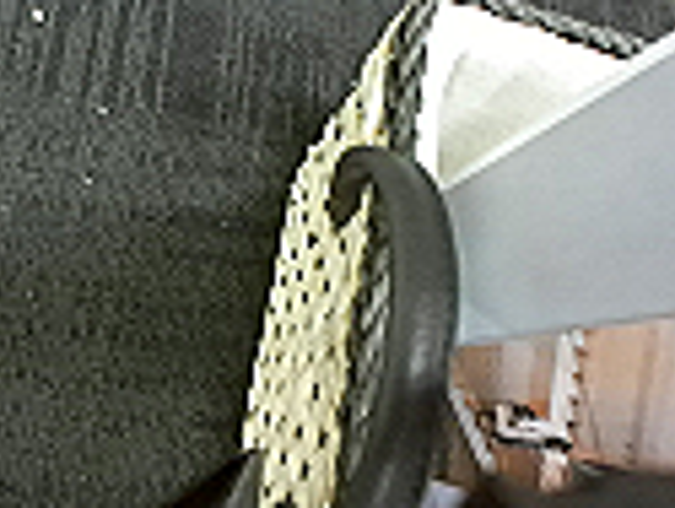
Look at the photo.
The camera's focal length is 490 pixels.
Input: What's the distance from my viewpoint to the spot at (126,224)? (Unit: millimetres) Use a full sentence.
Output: In camera coordinates, the spot at (126,224) has a depth of 287 mm.
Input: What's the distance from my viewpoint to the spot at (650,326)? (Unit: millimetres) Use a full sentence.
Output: In camera coordinates, the spot at (650,326) has a depth of 121 mm.
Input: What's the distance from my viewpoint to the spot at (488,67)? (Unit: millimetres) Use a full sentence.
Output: In camera coordinates, the spot at (488,67) has a depth of 204 mm.
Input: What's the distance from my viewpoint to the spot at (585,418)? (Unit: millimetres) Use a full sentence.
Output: In camera coordinates, the spot at (585,418) has a depth of 137 mm.
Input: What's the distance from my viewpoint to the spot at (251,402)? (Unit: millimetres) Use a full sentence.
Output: In camera coordinates, the spot at (251,402) has a depth of 276 mm.
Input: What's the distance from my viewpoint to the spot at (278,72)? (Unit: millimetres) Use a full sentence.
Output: In camera coordinates, the spot at (278,72) has a depth of 346 mm.
